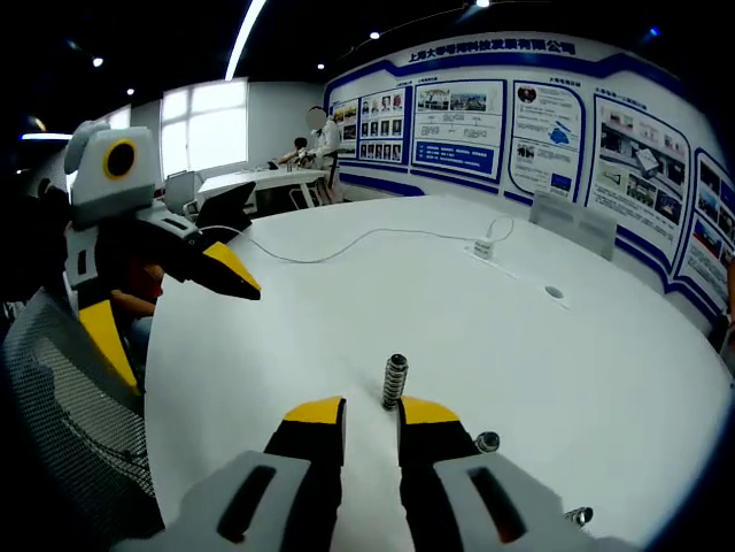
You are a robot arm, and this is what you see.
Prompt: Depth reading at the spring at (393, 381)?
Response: 16.4 cm

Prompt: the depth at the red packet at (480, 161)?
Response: red packet not visible

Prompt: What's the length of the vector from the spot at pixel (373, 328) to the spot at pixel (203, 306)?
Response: 24.1 cm

